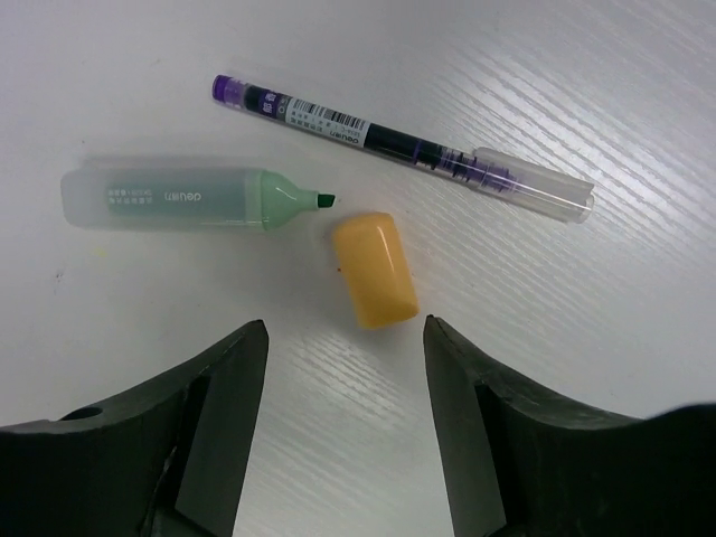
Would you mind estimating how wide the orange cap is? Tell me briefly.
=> Around 2.3 cm, I'd say.
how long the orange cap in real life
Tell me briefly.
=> close to 4.1 cm
